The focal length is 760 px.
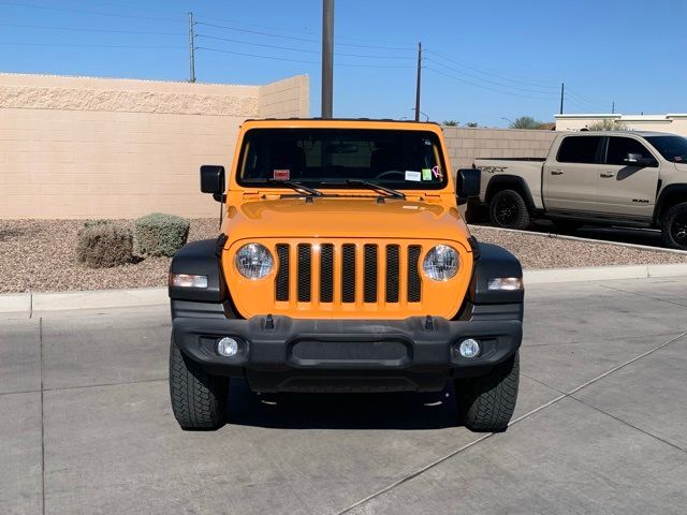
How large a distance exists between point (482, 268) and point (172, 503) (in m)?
2.02

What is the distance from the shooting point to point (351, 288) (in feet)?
13.3

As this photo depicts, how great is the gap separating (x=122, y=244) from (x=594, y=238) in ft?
29.1

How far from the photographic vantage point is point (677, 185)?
39.4 ft

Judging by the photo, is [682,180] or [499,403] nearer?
[499,403]

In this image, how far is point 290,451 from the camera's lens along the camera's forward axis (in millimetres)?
4359

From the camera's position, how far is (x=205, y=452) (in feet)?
14.2

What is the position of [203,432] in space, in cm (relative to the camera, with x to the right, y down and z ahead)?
(-85, 107, 462)

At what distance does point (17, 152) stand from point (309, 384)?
13.2 m

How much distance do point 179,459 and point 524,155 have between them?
51.3 feet

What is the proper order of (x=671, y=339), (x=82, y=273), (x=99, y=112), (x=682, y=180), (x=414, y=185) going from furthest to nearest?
(x=99, y=112), (x=682, y=180), (x=82, y=273), (x=671, y=339), (x=414, y=185)

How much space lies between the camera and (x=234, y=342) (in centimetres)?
395

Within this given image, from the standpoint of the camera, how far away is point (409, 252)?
4.09 metres

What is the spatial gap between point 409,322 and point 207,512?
4.51 ft

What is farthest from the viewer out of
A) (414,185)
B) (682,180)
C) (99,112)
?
(99,112)

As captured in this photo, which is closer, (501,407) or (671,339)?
(501,407)

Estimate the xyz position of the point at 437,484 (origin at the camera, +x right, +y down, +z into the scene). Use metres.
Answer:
(0.49, 1.18, 3.94)

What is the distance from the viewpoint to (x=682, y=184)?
1198 cm

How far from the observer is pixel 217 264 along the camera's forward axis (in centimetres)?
412

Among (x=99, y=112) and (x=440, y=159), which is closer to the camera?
(x=440, y=159)

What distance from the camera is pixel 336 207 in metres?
4.64

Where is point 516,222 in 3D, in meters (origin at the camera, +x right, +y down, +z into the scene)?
(3.31, -0.67, 14.48)

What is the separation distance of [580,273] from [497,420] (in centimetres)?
634
